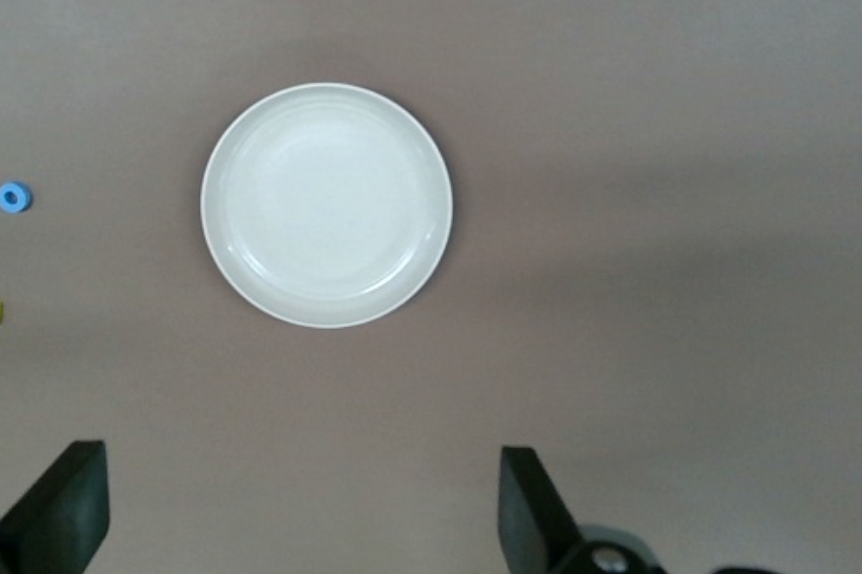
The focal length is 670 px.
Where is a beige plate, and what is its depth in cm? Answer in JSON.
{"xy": [327, 206], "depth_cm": 54.8}
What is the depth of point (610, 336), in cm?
57.3
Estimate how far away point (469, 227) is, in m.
0.56
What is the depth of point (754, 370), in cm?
57.7
